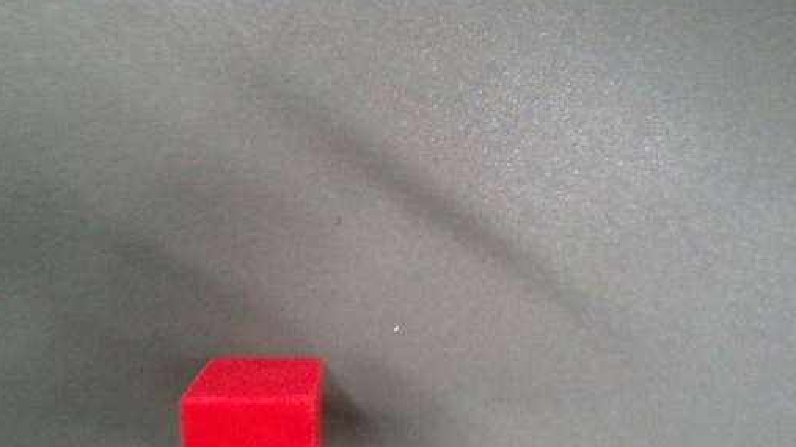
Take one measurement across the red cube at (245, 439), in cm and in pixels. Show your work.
True span ~ 3.5 cm
Opposite edges: (181, 439), (321, 439)
Span in pixels = 321 - 181 = 140 px
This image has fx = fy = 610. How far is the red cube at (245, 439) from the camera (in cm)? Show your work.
Depth = focal length * true span / span in pixels = 610 * 3.5 / 140 = 15.2 cm
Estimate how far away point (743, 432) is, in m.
0.202
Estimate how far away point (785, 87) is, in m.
0.190
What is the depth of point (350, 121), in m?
0.186
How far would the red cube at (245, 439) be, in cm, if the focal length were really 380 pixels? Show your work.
Depth = focal length * true span / span in pixels = 380 * 3.5 / 140 = 9.5 cm
